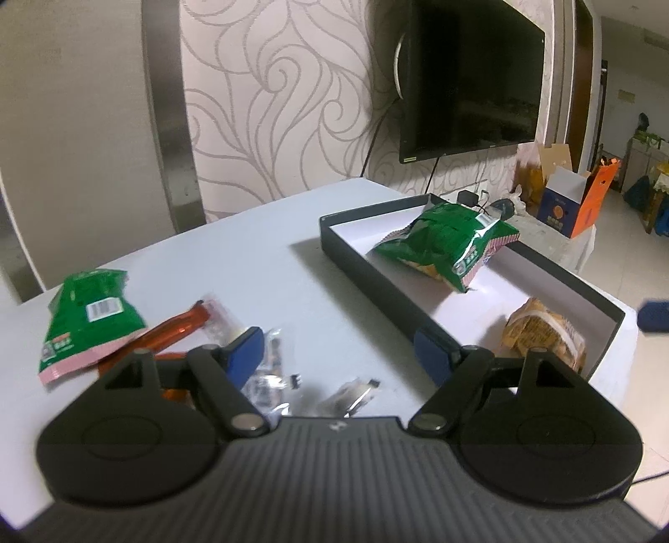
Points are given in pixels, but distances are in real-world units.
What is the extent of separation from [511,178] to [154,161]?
56.46 inches

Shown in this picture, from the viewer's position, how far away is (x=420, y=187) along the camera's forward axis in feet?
2.894

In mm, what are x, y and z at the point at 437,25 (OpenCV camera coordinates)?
(226, -536, 534)

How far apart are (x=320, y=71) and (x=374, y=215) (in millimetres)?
371

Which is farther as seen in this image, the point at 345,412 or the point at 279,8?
the point at 279,8

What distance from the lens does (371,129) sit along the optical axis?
68.2 cm

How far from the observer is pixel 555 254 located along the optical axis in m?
1.000

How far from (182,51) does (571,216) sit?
1.445m

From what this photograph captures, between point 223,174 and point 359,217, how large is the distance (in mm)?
307

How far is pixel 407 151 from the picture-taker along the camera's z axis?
26.33 inches

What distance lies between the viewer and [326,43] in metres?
0.512

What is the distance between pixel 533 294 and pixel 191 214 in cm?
49.3

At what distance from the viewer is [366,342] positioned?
0.802ft

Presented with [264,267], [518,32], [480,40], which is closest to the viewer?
[264,267]

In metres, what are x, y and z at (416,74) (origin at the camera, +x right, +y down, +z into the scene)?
(0.169, -0.401, 0.574)

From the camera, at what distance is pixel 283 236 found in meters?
0.389

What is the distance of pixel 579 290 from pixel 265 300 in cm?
31.1

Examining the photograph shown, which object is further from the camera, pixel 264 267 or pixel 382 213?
pixel 382 213

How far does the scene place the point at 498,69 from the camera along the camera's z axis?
735 mm

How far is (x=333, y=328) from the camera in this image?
25.8 cm

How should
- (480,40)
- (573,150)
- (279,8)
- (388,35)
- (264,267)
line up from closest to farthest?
(264,267) < (279,8) < (388,35) < (480,40) < (573,150)

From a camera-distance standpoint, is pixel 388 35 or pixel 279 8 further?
pixel 388 35

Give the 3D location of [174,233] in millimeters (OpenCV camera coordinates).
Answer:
(-274, -42, 464)
